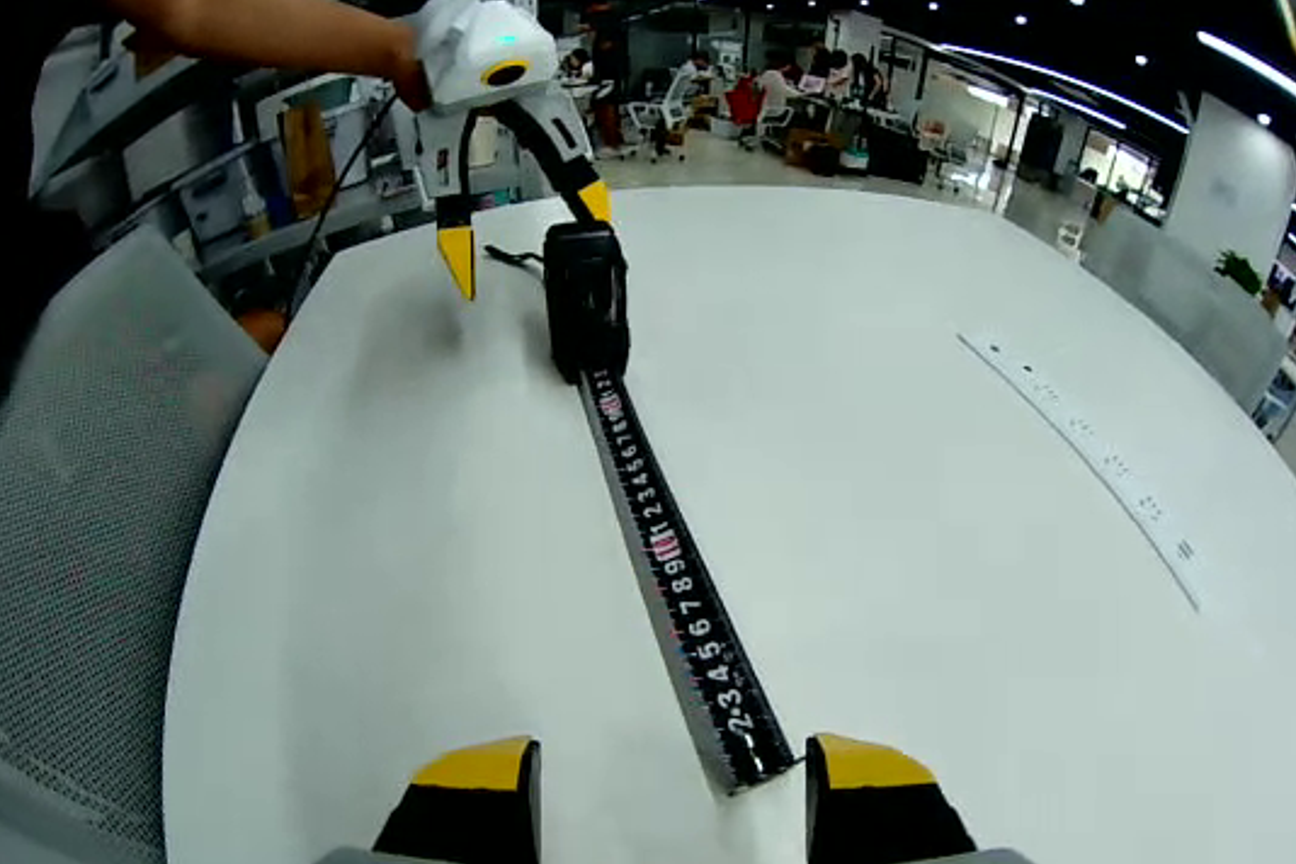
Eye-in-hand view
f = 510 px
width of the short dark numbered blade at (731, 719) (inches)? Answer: Best guess: 1 in.
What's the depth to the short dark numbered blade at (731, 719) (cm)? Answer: 17 cm, roughly.
